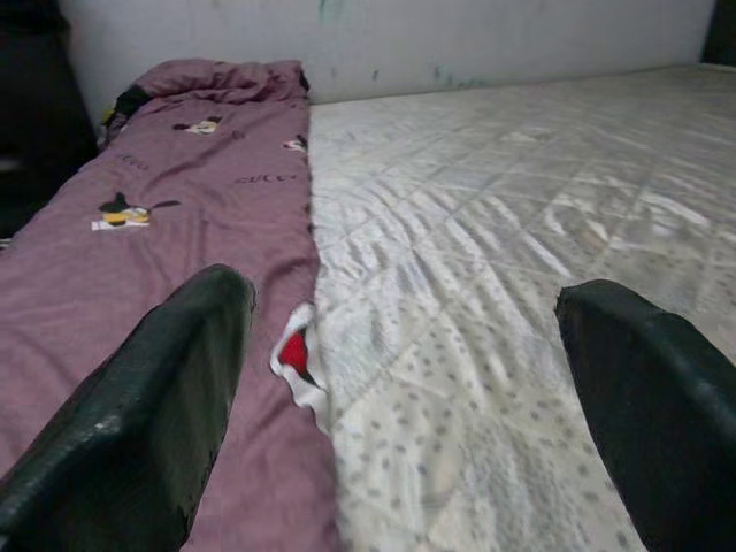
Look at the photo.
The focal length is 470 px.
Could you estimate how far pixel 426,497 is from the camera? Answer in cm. ~28.9 centimetres.
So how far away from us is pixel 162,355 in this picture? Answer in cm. ~6.4 centimetres.
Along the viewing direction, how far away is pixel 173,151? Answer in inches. ~36.3 inches.
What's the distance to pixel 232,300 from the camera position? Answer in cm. ~8.7 centimetres.
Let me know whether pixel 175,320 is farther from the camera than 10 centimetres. No.
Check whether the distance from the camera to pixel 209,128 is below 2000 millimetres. Yes.
